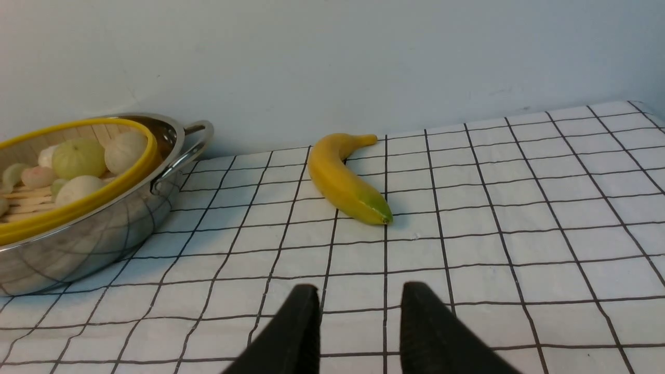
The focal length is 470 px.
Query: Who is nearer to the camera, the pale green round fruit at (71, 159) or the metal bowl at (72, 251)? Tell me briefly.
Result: The metal bowl is closer to the camera.
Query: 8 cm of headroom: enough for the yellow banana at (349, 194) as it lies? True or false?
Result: true
